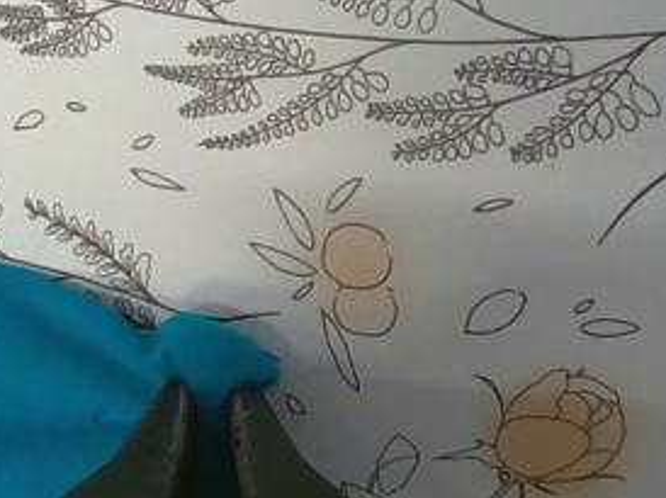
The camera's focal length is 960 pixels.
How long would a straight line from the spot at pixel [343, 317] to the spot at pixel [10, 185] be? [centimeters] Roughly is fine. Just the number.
6
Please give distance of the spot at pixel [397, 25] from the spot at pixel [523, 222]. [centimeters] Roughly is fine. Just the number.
3
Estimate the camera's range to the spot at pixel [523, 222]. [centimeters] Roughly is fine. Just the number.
14
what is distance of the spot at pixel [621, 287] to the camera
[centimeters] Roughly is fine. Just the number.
13
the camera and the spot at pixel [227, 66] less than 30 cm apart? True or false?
True.
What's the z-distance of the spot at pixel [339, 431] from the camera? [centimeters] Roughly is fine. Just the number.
15
